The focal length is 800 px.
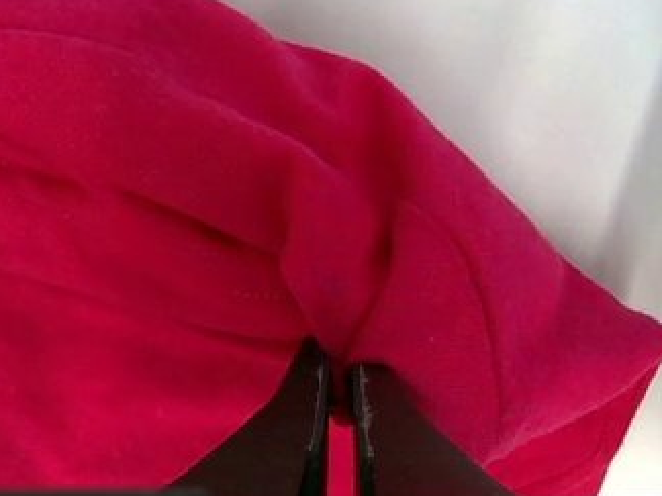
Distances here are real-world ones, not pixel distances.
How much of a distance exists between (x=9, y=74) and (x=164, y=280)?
5.0cm

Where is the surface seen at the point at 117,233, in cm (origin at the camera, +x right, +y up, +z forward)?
(-4.4, 0.3, 16.5)

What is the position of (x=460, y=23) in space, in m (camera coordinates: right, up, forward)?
(0.032, 0.055, 0.195)

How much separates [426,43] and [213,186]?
7.1 cm

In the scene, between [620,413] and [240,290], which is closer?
[240,290]

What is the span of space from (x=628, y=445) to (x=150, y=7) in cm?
18.2

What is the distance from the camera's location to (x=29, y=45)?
5.70 inches

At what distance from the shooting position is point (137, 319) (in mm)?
175

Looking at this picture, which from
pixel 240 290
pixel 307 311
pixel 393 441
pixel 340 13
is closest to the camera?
pixel 393 441

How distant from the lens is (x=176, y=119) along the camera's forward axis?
0.150 meters

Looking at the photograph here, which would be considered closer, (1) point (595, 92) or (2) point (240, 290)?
(2) point (240, 290)

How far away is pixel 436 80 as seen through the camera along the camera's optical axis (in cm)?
19.7

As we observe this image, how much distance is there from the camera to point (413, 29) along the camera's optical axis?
0.193m

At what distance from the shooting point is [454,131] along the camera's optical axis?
20.1cm

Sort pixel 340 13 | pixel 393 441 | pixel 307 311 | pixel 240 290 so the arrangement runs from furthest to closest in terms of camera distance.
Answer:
1. pixel 340 13
2. pixel 240 290
3. pixel 307 311
4. pixel 393 441

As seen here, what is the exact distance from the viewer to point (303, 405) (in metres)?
0.107

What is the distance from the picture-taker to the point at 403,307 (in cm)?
14.7

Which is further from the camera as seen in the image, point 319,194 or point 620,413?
point 620,413

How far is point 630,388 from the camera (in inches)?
7.73

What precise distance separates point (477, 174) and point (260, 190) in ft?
0.148

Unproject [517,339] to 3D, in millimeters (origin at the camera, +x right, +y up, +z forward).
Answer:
(37, -18, 157)

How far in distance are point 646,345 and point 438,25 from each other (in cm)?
9.1

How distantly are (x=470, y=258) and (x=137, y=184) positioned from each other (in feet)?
0.216
